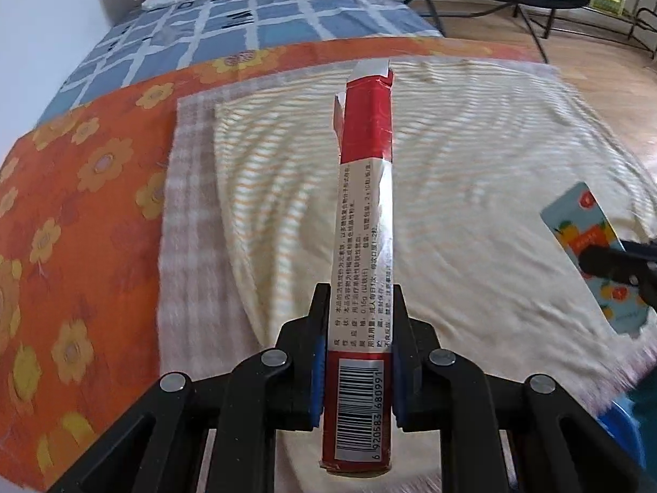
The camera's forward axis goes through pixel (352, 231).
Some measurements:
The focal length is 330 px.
<question>Measured from the camera, what are the coordinates of the red packet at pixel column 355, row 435 along x right, y down, z forward? Please use mm.</question>
<answer>(0, 58, 72)</answer>
